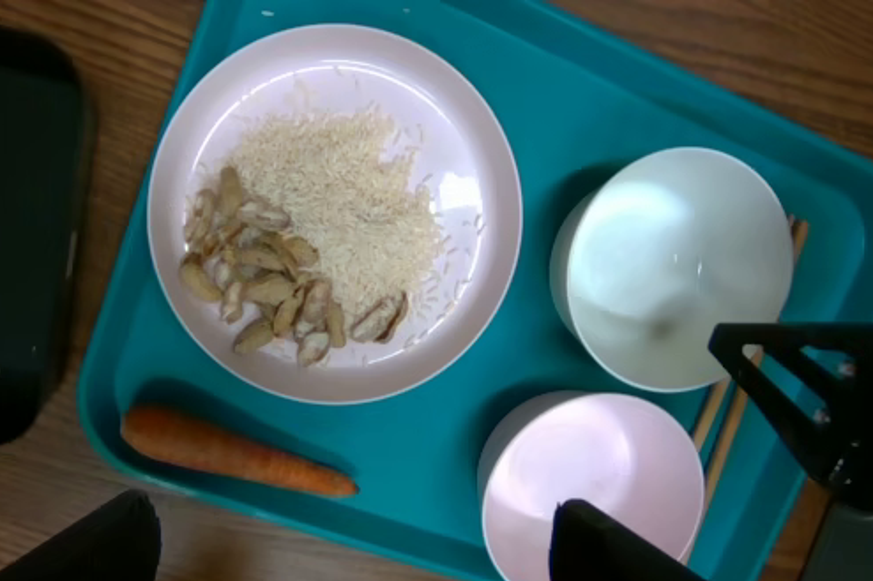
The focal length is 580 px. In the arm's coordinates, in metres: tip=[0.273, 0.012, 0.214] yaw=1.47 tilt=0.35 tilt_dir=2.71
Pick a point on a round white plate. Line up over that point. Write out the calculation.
Round white plate: at (329, 67)
Spot straight below the gripper: (308, 333)
Gap right in the picture ≈ 0.011 m
Gap up in the picture ≈ 0.134 m
Picture right, in the arm's axes = (cos(yaw), sin(yaw)) = (cos(1.47), sin(1.47)) = (0.101, 0.995)
Picture up, in the arm's axes = (-sin(yaw), cos(yaw)) = (-0.995, 0.101)
Move = gap right × picture right + gap up × picture up = 0.011 × (0.101, 0.995) + 0.134 × (-0.995, 0.101) = (-0.132, 0.024) m
Goal = tip + move = (0.273, 0.012) + (-0.132, 0.024) = (0.141, 0.036) m
Distance to move = √((-0.132)² + 0.024²) = 0.134 m
Lined up before moving (within 0.02 m)? 0.134 ≥ 0.02, so no
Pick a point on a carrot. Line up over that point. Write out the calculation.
Carrot: at (168, 435)
Spot straight below the gripper: (308, 333)
Gap right in the picture ≈ -0.070 m
Gap up in the picture ≈ -0.049 m
Picture right, in the arm's axes = (cos(yaw), sin(yaw)) = (cos(1.47), sin(1.47)) = (0.101, 0.995)
Picture up, in the arm's axes = (-sin(yaw), cos(yaw)) = (-0.995, 0.101)
Move = gap right × picture right + gap up × picture up = -0.070 × (0.101, 0.995) + (-0.049) × (-0.995, 0.101) = (0.042, -0.075) m
Goal = tip + move = (0.273, 0.012) + (0.042, -0.075) = (0.315, -0.063) m
Distance to move = √(0.042² + (-0.075)²) = 0.086 m
Lined up before moving (within 0.02 m)? 0.086 ≥ 0.02, so no
